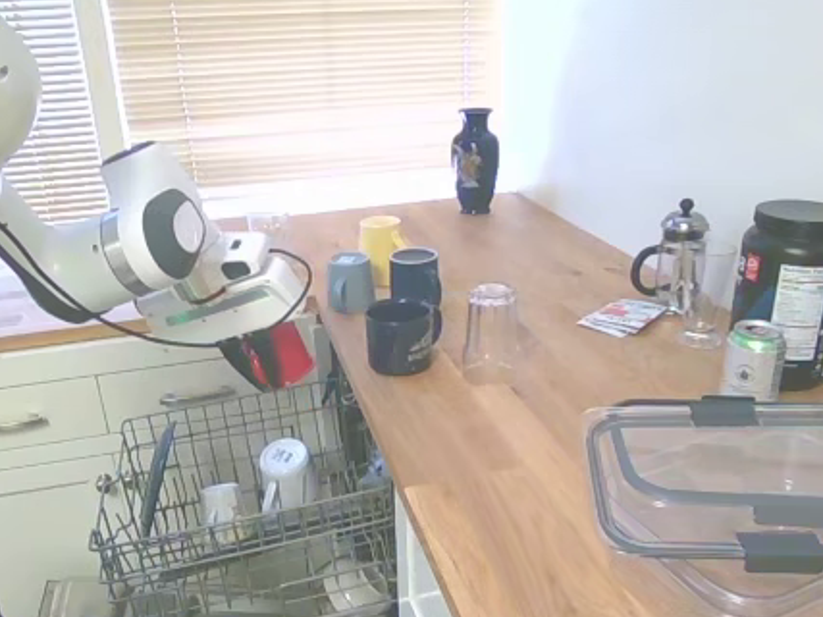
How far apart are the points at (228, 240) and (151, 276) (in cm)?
15.3
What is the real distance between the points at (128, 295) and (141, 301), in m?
0.161
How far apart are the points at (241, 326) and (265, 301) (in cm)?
5.1
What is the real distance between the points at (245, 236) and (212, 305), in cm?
9.4
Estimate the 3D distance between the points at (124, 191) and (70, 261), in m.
0.088
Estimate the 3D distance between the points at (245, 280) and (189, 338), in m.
0.128
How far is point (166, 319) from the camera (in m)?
0.933
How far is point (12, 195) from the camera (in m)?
0.728
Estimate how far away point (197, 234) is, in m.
0.798
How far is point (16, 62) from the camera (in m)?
0.592
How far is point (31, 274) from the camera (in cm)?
75.8
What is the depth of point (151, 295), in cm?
92.9
